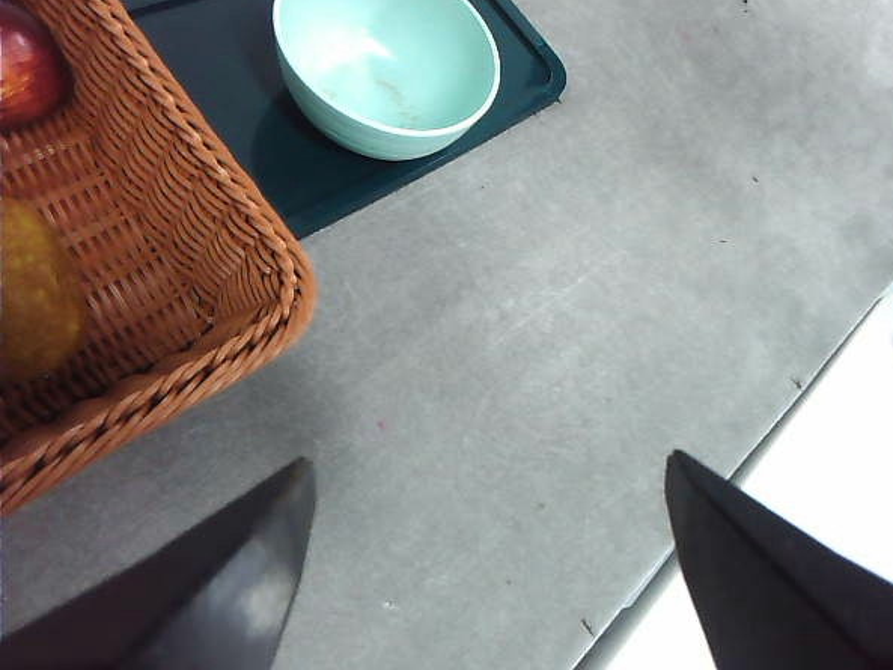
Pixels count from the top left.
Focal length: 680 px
1. What lateral correction lines the TCP up with the wicker basket at (134,247)? Roughly is fine. Write numbers in words.
seven inches to the left
2. Find the depth of the wicker basket at (134,247). Roughly is fine. Write numbers in words.
twelve inches
